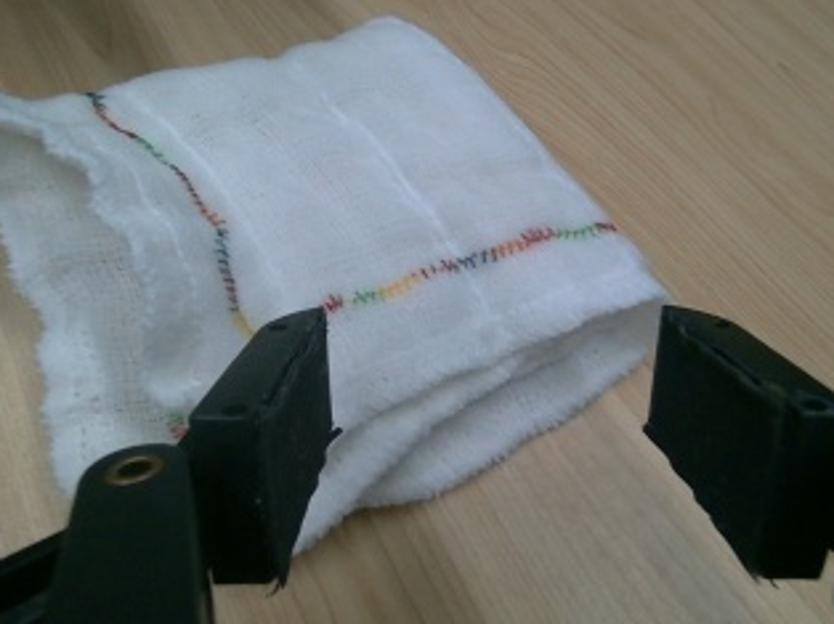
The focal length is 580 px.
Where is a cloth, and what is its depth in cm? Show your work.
Position in the image: (221, 195)
Opposite edges: (43, 337), (620, 233)
Apparent span = √((620 - 43)² + (337 - 233)²) = 586 px
Real span ≈ 16.3 cm
Distance = focal length × real span / apparent span = 580 × 16.3 / 586 = 16.1 cm
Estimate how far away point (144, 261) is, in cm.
12.3
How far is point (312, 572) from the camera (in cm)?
13.8
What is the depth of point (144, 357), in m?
0.124
